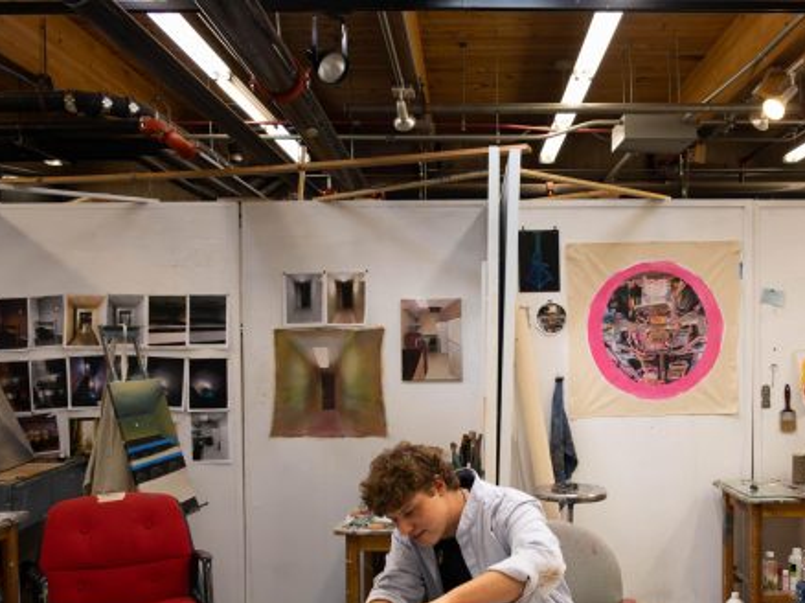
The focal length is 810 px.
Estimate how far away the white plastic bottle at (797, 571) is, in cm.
424.2
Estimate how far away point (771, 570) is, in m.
4.316
